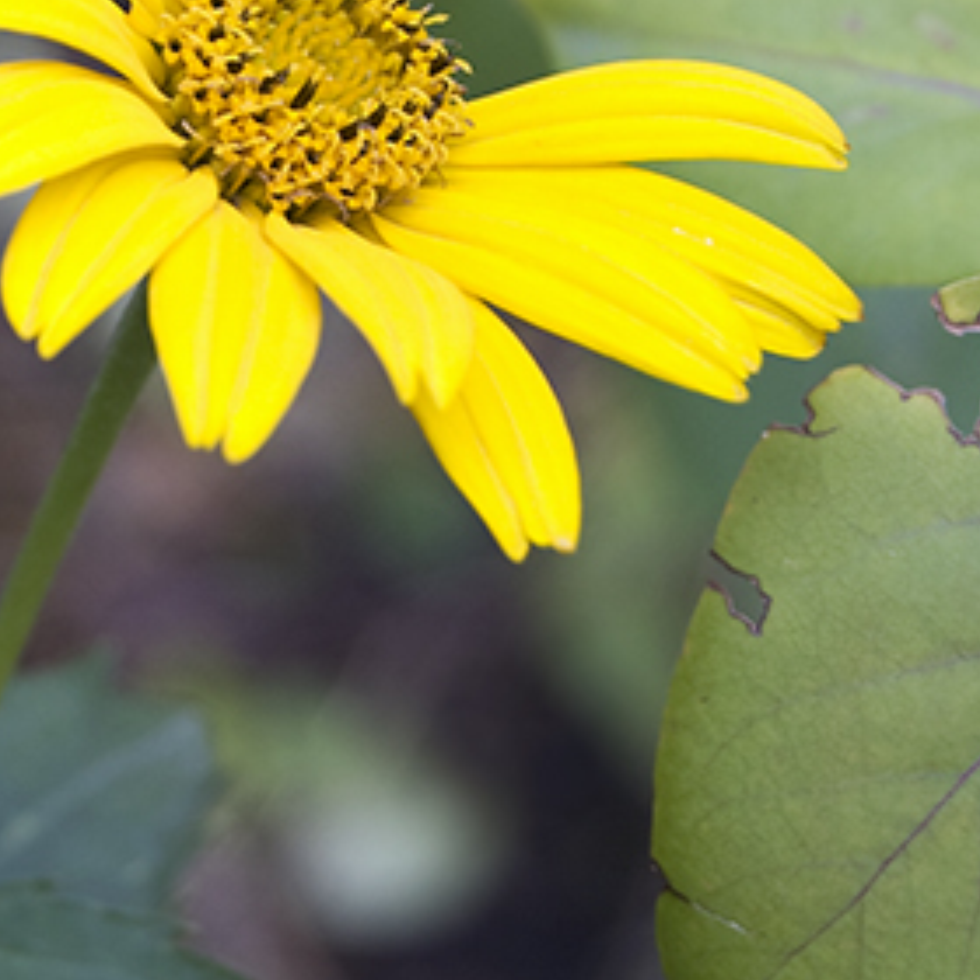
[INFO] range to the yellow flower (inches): 7.5
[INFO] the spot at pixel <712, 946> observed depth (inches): 6.5
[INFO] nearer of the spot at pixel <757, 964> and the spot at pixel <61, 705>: spot at pixel <757, 964>
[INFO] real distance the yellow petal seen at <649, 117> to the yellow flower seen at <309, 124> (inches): 0.8
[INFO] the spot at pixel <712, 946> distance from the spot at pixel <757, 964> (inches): 0.1
